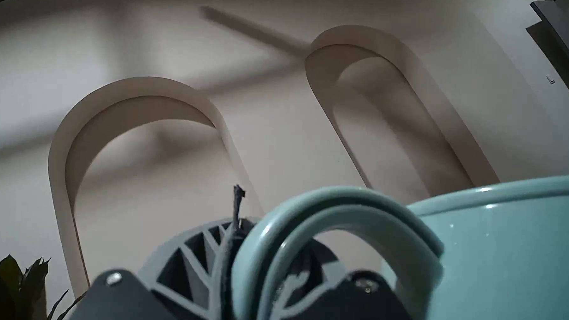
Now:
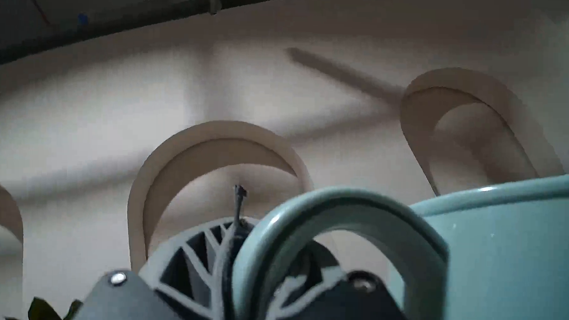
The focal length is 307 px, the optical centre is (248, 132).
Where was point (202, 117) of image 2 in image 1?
[118, 75]
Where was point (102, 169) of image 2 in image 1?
[19, 131]
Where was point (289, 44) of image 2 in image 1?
[202, 3]
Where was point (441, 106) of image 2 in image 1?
[343, 61]
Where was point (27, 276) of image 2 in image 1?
out of view
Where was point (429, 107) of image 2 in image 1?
[332, 62]
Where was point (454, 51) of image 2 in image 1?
[355, 10]
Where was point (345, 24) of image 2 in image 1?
out of view
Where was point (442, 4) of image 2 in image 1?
out of view
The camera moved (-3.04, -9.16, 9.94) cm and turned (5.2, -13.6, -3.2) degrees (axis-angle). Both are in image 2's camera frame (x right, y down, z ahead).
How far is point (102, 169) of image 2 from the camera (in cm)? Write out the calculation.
Match in image 1: (19, 131)
Lens distortion: too large to triangulate
Depth ≈ 137.2 cm
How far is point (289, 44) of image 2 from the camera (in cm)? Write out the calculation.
Match in image 1: (202, 3)
Lens distortion: small
With the camera's turn undone = (202, 3) rotated by (-5.2, 13.6, 3.2) degrees = (282, 35)
Disparity in y = 35 - 44 = -9 px, too small to triangulate
Depth ≈ 173.4 cm
